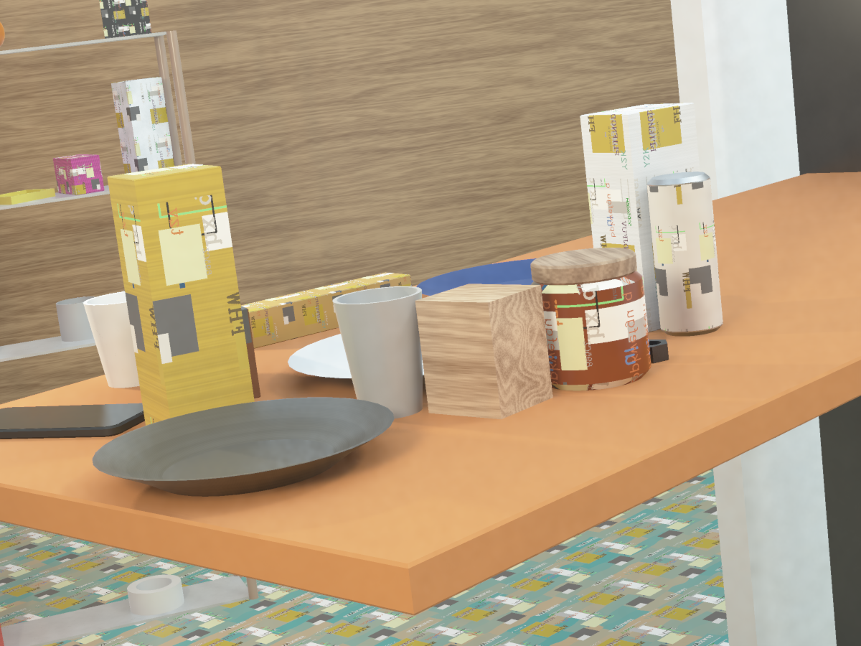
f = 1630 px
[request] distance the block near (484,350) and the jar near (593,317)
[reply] 0.10 metres
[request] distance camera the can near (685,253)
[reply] 1.37 metres
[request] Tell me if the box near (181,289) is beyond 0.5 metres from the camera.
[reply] Yes
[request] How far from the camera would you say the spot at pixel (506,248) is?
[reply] 4.70 metres
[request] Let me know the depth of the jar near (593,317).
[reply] 1.22 metres
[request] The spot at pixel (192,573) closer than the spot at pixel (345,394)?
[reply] No
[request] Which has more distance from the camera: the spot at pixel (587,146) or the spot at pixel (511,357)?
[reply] The spot at pixel (587,146)
